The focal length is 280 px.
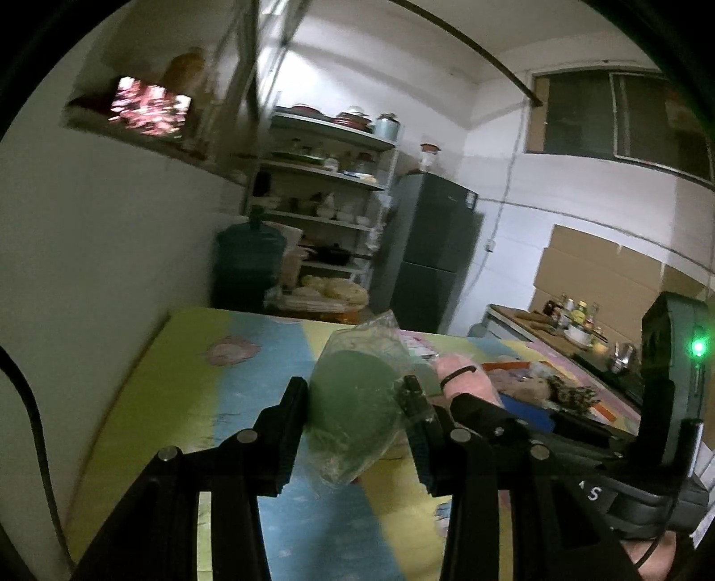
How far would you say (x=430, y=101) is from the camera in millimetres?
2082

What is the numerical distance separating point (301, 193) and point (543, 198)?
6.191ft

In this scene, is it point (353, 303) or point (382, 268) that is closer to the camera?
point (353, 303)

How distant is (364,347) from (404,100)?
9.294 feet

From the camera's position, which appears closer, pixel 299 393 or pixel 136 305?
pixel 299 393

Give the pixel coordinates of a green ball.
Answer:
(353, 402)

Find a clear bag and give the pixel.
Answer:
(371, 340)

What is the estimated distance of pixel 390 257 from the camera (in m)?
2.218

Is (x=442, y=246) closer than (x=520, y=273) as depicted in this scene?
No

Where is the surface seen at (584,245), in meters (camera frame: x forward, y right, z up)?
(1.262, 1.468, 0.427)

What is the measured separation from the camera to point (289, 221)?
206.0 centimetres

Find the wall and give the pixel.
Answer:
(89,268)

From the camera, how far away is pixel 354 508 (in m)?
0.181

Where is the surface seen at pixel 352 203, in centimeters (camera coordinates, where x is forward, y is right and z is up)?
(205.2, -2.1, 85.3)

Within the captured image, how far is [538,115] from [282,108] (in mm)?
2104

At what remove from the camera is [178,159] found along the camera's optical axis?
313mm

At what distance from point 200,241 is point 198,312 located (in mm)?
285

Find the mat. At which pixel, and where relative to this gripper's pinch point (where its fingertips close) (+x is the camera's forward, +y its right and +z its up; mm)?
(187,380), offset (139, -194, -45)

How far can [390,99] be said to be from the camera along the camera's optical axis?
1983 mm

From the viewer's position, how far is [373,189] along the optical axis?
6.849 ft

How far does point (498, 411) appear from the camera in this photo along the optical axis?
12.6 cm
